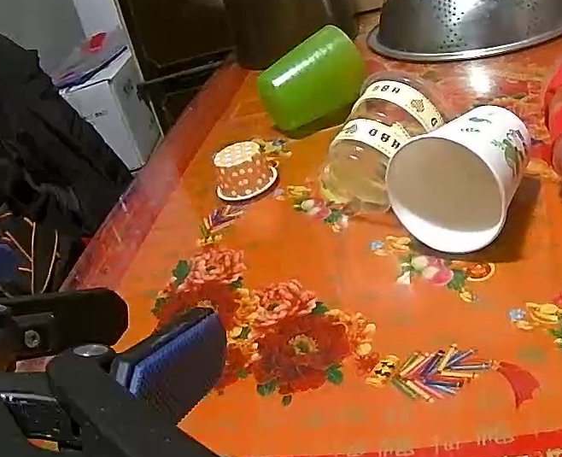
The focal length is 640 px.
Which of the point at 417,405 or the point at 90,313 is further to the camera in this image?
the point at 417,405

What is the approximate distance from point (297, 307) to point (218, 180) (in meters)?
0.20

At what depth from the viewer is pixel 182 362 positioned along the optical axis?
0.386 ft

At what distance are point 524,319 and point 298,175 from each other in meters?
0.24

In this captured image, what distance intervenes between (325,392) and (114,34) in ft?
4.97

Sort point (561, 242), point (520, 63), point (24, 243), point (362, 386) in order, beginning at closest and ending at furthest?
point (362, 386), point (561, 242), point (520, 63), point (24, 243)

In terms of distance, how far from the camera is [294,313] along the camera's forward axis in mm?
363

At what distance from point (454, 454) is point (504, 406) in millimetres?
33

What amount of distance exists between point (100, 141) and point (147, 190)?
0.78 m

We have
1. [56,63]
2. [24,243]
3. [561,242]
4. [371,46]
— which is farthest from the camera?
[56,63]

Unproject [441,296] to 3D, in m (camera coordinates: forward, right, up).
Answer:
(0.335, 0.086, -0.038)

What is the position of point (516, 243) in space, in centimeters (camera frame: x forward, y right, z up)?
(35.0, 13.5, -1.0)

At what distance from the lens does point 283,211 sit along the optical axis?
1.503 ft

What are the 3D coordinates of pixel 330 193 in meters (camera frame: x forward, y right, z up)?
(0.460, 0.035, 0.025)

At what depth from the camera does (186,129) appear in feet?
2.15

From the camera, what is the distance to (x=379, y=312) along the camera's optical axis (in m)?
0.34

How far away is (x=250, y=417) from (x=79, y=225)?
95.7cm

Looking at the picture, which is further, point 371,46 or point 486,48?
point 371,46

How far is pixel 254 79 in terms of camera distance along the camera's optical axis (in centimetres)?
73.7

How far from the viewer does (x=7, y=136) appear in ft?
3.88

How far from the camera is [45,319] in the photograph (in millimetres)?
180

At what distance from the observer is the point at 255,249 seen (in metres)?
0.43

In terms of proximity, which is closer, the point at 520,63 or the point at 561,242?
the point at 561,242
